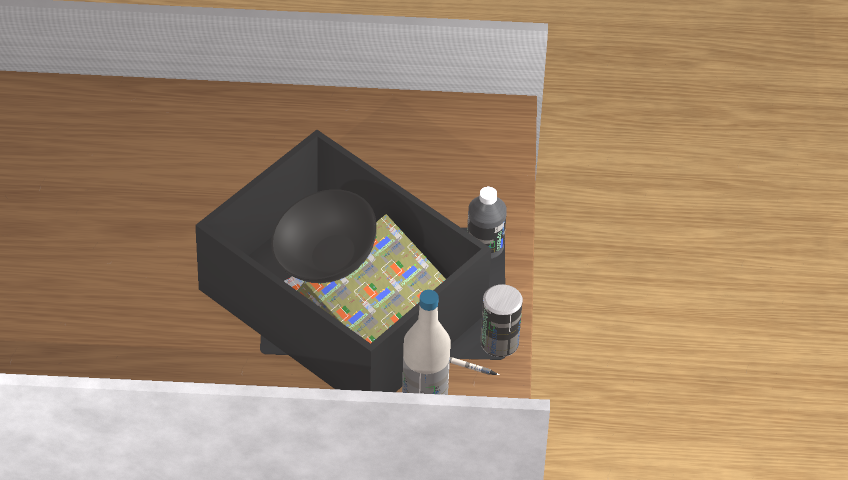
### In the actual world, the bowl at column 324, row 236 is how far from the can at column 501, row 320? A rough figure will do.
I'd say 1 foot.

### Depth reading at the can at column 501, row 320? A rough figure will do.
Somewhere near 16 feet.

